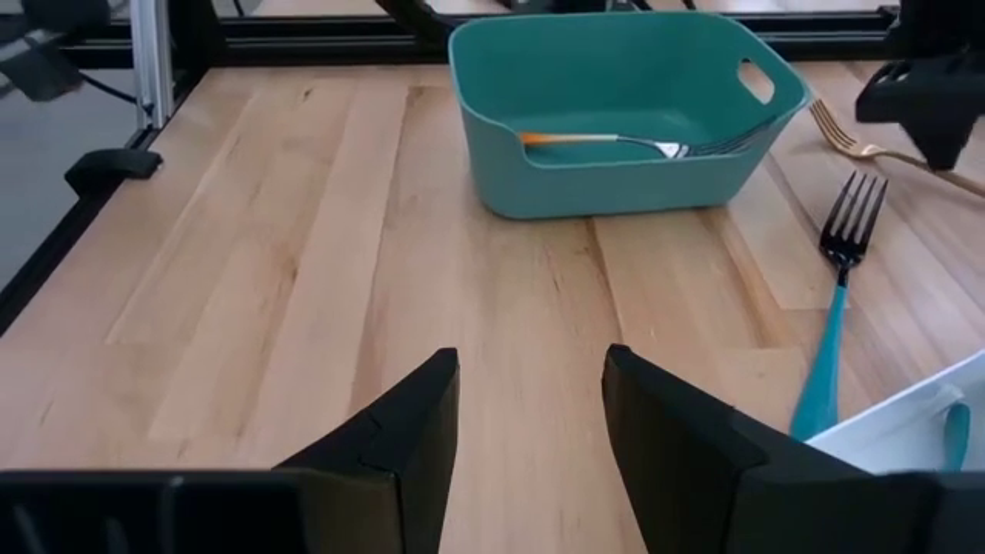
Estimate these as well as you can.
Input: To keep a napkin apart from the blue-handled fork at (847, 233), which side of the photo, right or left, should it be placed on?
Output: left
Input: After mirroring the image left-to-right, on which side of the gripper, right or left, would the long handle at (816, 414) sit?
Output: left
Input: Would a gripper nudging the blue-handled fork at (847, 233) straight to the image's closest side edge push it left or right?
Output: right
